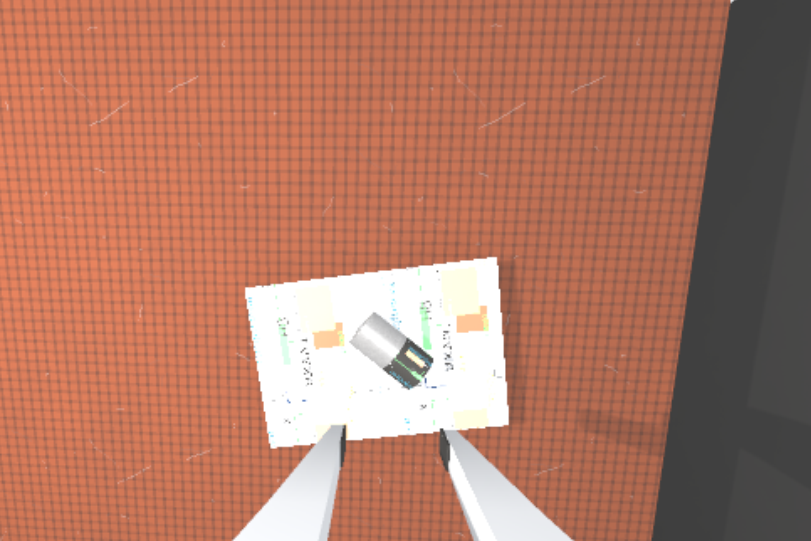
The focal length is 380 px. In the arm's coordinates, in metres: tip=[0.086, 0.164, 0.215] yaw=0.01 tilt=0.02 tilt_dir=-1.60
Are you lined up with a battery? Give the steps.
Battery: pixel (392, 350)
Spot straight below the gripper: (385, 367)
Offset right in the image ≈ 0.004 m
Offset up in the image ≈ 0.015 m
Image right, in the arm's axes = (cos(yaw), sin(yaw)) = (cos(0.01), sin(0.01)) = (1.000, 0.010)
Image up, in the arm's axes = (-sin(yaw), cos(yaw)) = (-0.010, 1.000)
Move = offset right × image right + offset up × image up = 0.004 × (1.000, 0.010) + 0.015 × (-0.010, 1.000) = (0.004, 0.015) m
New position = tip + move = (0.086, 0.164) + (0.004, 0.015) = (0.090, 0.179) m
Distance to move = √(0.004² + 0.015²) = 0.016 m
Lined up (within 0.02 m)? 0.016 < 0.02, so yes
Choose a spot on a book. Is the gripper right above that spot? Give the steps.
Book: pixel (356, 388)
Spot straight below the gripper: (385, 367)
Offset right in the image ≈ -0.023 m
Offset up in the image ≈ -0.027 m
Image right, in the arm's axes = (cos(yaw), sin(yaw)) = (cos(0.01), sin(0.01)) = (1.000, 0.010)
Image up, in the arm's axes = (-sin(yaw), cos(yaw)) = (-0.010, 1.000)
Move = offset right × image right + offset up × image up = -0.023 × (1.000, 0.010) + (-0.027) × (-0.010, 1.000) = (-0.023, -0.027) m
New position = tip + move = (0.086, 0.164) + (-0.023, -0.027) = (0.063, 0.137) m
Distance to move = √((-0.023)² + (-0.027)²) = 0.035 m
Lined up (within 0.02 m)? 0.035 ≥ 0.02, so no
